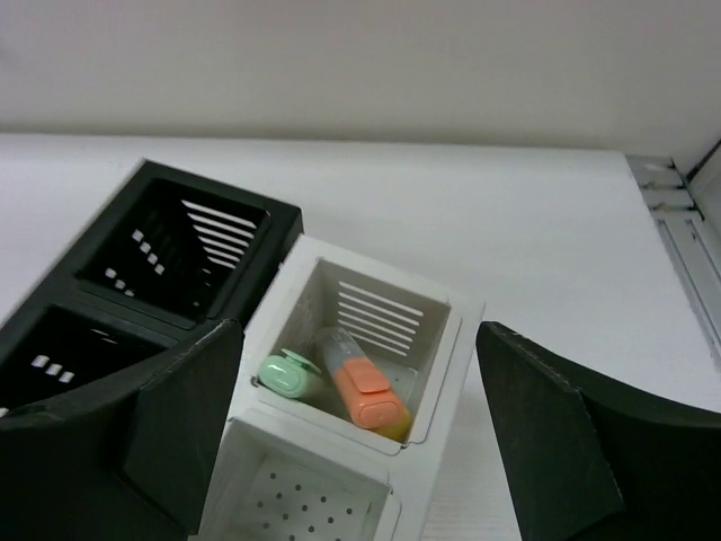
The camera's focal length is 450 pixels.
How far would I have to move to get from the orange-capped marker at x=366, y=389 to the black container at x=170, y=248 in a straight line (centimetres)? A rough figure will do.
18 cm
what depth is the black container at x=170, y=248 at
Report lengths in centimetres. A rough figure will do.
30 cm
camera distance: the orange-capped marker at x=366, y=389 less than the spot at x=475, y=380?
yes
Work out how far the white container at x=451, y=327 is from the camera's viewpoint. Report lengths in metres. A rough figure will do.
0.22 m
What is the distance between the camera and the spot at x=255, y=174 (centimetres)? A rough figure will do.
43 cm
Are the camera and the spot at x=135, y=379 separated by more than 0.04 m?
yes
